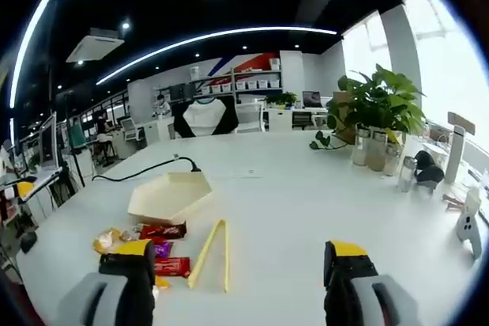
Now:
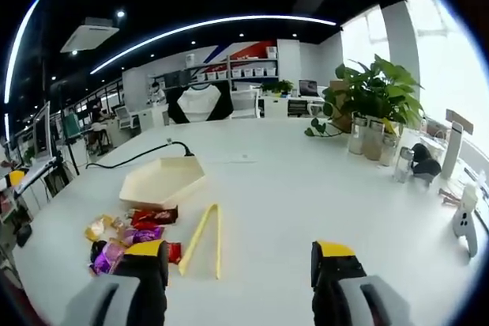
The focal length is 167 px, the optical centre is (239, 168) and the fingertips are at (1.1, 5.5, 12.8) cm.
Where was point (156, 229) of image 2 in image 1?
[164, 244]
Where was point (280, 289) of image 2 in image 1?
[287, 301]
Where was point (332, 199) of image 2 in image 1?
[337, 212]
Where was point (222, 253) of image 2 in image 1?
[230, 268]
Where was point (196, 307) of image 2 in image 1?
[204, 318]
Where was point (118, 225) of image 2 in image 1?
[126, 239]
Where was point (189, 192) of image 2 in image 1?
[196, 208]
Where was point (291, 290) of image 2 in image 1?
[297, 301]
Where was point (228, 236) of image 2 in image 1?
[236, 251]
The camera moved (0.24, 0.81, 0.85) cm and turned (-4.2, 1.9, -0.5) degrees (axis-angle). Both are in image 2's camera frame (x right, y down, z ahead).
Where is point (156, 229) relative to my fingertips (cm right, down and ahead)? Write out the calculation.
Match in image 1: (164, 244)
Lens distortion: too large to triangulate
Depth by eye ≈ 22.9 cm
Right of the camera ≈ -13.3 cm
Down from the camera ≈ 9.8 cm
From the fingertips = (right, down, depth) - fingertips = (-13.3, 9.8, 22.9) - (1.1, 5.5, 12.8) = (-14.4, 4.3, 10.1) cm
Is that point where the fingertips would close? no
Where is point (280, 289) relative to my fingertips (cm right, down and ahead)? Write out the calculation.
Match in image 1: (287, 301)
Lens distortion: too large to triangulate
Depth by eye ≈ 14.9 cm
Right of the camera ≈ 4.7 cm
Down from the camera ≈ 13.9 cm
From the fingertips = (right, down, depth) - fingertips = (4.7, 13.9, 14.9) - (1.1, 5.5, 12.8) = (3.6, 8.4, 2.1) cm
Is that point where the fingertips would close? no
